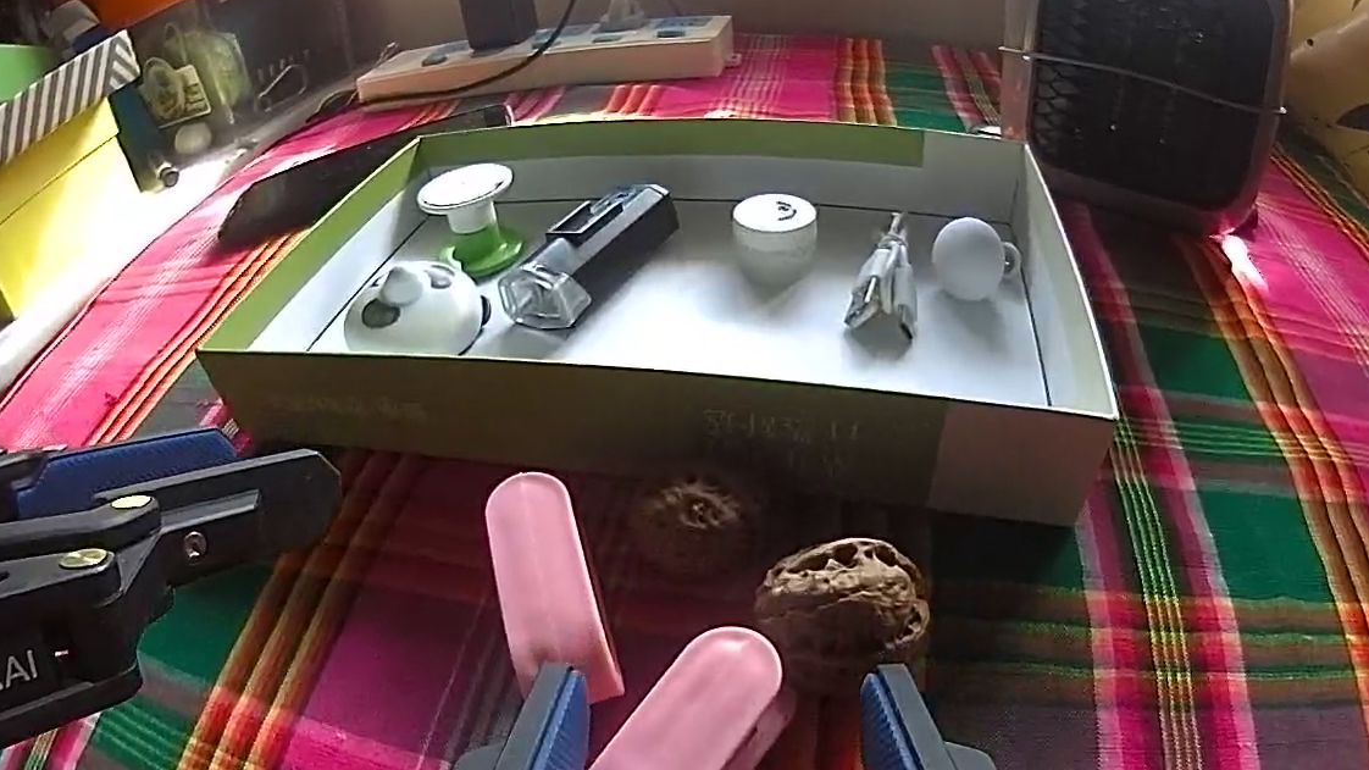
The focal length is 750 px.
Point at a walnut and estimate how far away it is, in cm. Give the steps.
Location: (847, 604)
Endpoints: (777, 647), (918, 569)
Size in the image = sqrt((918 - 777)^2 + (647 - 569)^2) = 161 px
Physical size: about 2.9 cm
Depth = focal length * physical size / size in the image = 750 * 2.9 / 161 = 13.5 cm
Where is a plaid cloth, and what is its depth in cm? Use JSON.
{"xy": [1342, 626], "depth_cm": 13.7}
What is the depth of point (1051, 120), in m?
0.248
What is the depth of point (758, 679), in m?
0.120
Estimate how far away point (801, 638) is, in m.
0.127
